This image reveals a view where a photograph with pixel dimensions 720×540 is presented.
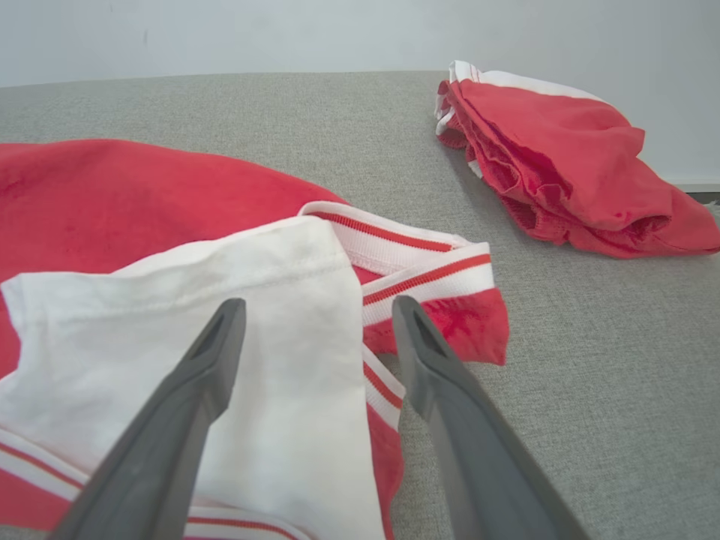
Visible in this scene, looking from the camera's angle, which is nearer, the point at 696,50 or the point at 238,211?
the point at 238,211

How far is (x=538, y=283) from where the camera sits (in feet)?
0.690

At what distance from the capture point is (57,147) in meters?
0.163

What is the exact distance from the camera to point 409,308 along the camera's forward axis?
0.103 m

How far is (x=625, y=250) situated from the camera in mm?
228

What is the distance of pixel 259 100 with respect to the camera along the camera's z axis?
32.7cm

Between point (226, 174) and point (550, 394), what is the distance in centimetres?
18.1

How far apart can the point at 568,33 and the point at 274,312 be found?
0.680m

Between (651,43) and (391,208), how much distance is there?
25.99 inches

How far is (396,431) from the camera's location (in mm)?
145

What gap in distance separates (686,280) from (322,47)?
513 mm

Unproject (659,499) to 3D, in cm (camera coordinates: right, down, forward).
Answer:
(12.4, 9.5, 14.8)

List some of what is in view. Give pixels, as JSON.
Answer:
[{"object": "white sleeve", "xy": [189, 338]}, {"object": "striped band", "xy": [421, 271]}]

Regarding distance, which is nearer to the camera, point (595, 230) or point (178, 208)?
point (178, 208)

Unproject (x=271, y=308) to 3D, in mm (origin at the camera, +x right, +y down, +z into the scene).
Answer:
(-31, 13, 125)

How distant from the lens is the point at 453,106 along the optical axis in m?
0.272

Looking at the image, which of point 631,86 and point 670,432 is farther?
point 631,86

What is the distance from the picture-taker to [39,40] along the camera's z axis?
46.7 cm
